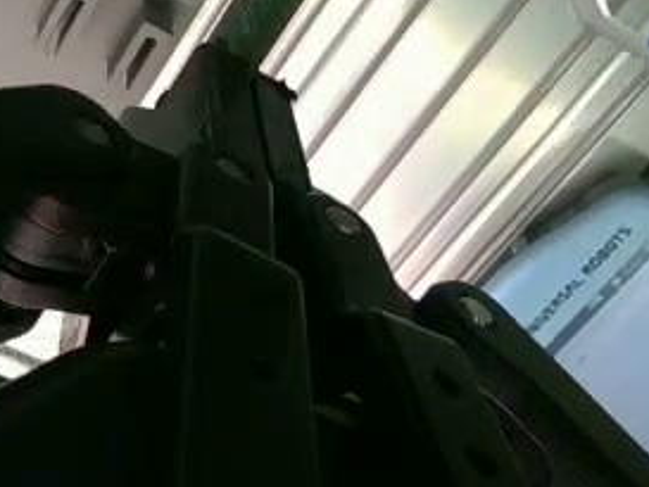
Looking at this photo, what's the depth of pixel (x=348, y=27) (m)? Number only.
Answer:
0.439
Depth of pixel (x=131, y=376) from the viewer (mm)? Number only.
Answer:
85
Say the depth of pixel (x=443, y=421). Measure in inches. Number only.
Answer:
3.6
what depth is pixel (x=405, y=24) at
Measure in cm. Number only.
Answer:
44.3
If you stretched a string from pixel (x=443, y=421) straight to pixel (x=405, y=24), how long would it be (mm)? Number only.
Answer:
370
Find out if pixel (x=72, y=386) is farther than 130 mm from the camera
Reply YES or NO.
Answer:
NO
